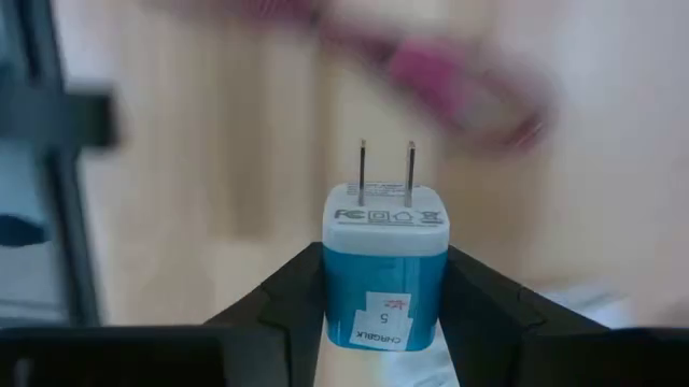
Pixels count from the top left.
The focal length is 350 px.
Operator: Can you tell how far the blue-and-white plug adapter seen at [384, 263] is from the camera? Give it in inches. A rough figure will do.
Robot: About 3 in
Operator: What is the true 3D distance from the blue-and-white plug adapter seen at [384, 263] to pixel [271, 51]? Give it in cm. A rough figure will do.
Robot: About 9 cm
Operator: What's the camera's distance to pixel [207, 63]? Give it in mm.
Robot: About 126 mm
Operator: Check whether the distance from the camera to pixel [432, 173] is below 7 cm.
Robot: No
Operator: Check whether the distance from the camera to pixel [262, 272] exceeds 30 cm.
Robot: No
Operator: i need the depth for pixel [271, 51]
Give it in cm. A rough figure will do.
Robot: About 12 cm
